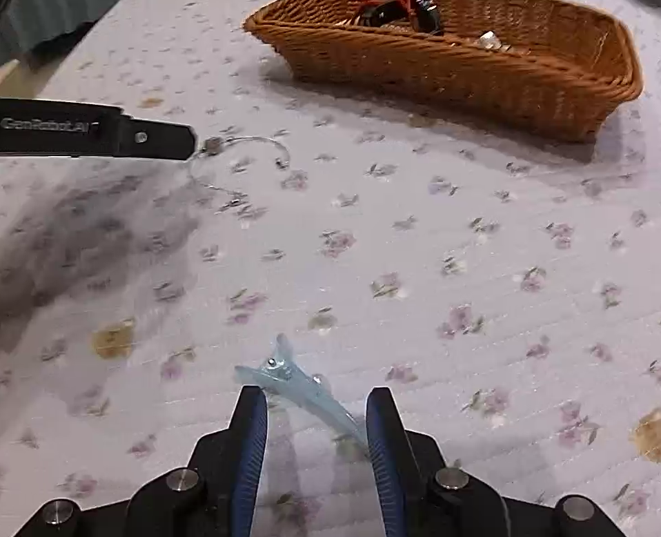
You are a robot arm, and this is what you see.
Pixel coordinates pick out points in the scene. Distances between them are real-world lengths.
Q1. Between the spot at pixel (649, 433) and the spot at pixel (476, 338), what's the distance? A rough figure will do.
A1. Roughly 84mm

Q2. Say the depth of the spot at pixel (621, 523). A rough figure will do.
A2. Roughly 100mm

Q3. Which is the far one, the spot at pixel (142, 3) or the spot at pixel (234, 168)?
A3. The spot at pixel (142, 3)

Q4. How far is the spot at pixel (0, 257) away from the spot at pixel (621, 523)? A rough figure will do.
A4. Roughly 344mm

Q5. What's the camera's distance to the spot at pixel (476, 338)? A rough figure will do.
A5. Roughly 159mm

